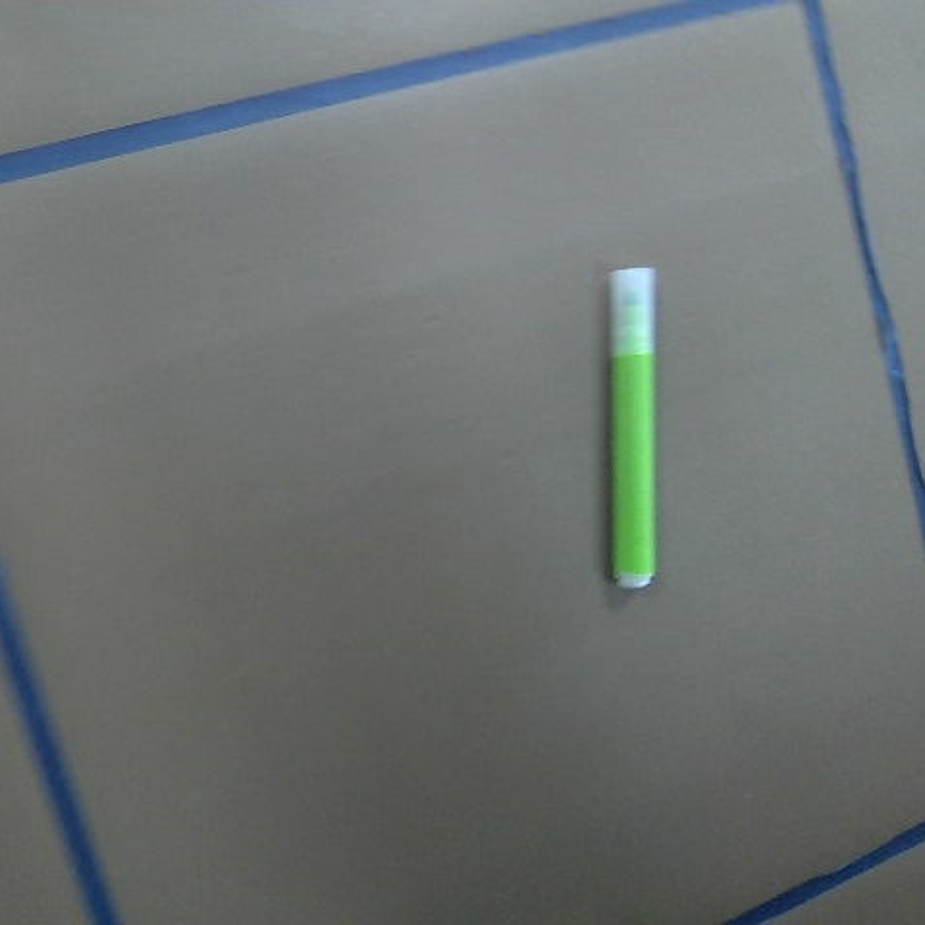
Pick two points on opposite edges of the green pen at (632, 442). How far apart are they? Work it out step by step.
Physical span ~ 13.7 cm
Edges: (632, 268), (632, 588)
Span in pixels = 588 - 268 = 320 px
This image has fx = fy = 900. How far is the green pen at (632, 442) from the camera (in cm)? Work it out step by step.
Depth = focal length * physical span / span in pixels = 900 * 13.7 / 320 = 38.5 cm
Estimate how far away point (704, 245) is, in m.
0.392
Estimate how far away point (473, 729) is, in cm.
37.8
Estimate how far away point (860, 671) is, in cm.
41.9
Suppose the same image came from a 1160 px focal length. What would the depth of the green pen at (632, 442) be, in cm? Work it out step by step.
Depth = focal length * physical span / span in pixels = 1160 * 13.7 / 320 = 49.7 cm
